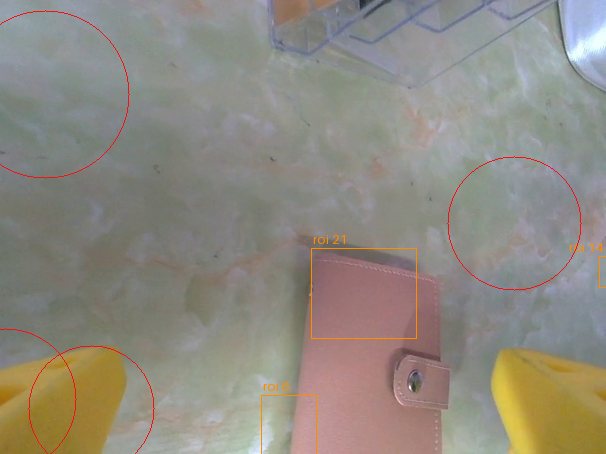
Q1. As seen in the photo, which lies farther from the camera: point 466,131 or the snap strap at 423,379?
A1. Farther: point 466,131

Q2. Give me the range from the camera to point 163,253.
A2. The camera is 147 millimetres from point 163,253.

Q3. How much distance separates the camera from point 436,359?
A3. Looks like 183 millimetres.

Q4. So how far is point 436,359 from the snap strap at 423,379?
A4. ~14 millimetres

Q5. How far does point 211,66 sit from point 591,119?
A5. ~379 millimetres

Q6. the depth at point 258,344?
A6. Approximately 161 millimetres.

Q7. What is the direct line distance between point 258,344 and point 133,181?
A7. They're about 85 millimetres apart.

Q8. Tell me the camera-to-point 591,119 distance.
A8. 362 millimetres or so.

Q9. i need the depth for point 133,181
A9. Somewhere near 146 millimetres.

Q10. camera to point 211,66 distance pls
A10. Around 170 millimetres.

